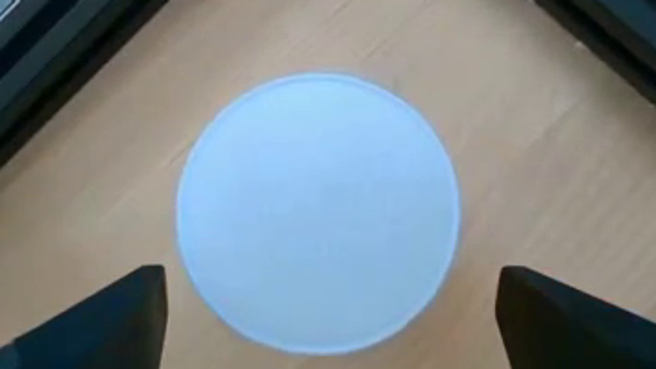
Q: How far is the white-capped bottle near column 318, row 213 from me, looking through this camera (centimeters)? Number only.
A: 9.3
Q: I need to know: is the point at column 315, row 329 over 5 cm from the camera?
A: Yes
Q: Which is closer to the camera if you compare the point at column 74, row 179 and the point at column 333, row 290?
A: point at column 333, row 290
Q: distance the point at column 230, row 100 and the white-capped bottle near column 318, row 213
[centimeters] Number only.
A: 8.2
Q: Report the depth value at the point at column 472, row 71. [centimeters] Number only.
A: 15.9
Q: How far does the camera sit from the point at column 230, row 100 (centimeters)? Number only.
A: 16.6
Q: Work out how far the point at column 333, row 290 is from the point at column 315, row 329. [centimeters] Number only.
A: 0.7
